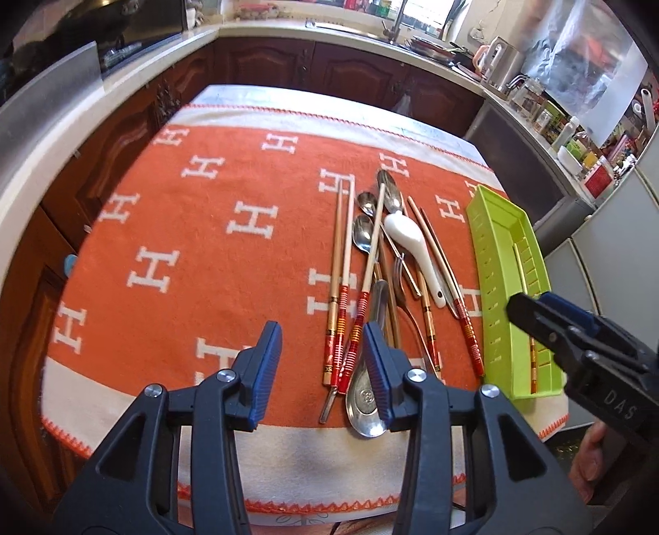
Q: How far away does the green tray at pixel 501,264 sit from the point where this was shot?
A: about 23.8 cm
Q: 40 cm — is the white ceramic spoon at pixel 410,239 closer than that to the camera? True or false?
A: true
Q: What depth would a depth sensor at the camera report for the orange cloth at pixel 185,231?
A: about 23.3 cm
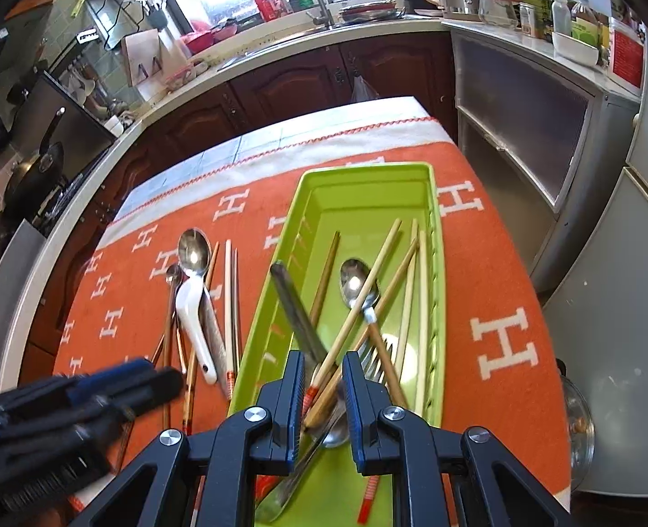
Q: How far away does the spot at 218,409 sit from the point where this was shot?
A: about 19.1 cm
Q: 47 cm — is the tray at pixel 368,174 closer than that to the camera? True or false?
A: true
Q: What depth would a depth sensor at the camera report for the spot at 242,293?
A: about 25.5 cm
